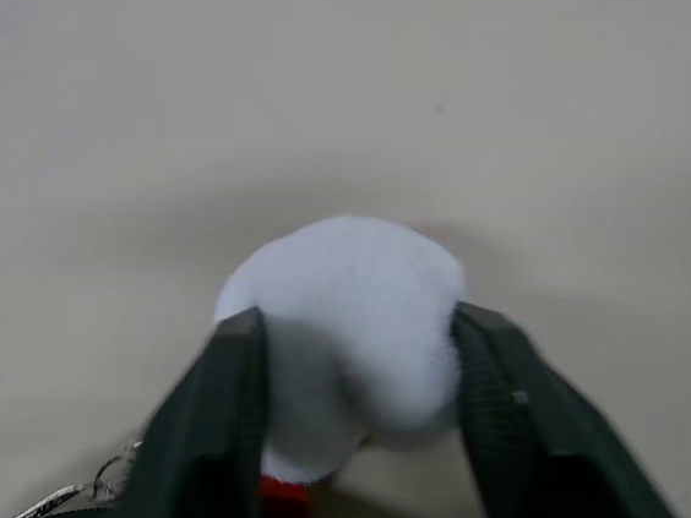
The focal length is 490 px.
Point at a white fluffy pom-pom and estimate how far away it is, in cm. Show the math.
Pixel: (349, 312)
Edges: (316, 223), (384, 443)
Apparent span = √((384 − 316)² + (443 − 223)²) = 230 px
Actual span ≈ 4.4 cm
Depth = focal length × actual span ÷ apparent span = 490 × 4.4 ÷ 230 = 9.4 cm
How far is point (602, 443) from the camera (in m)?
0.066
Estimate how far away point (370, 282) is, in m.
0.087
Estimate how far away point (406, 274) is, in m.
0.088
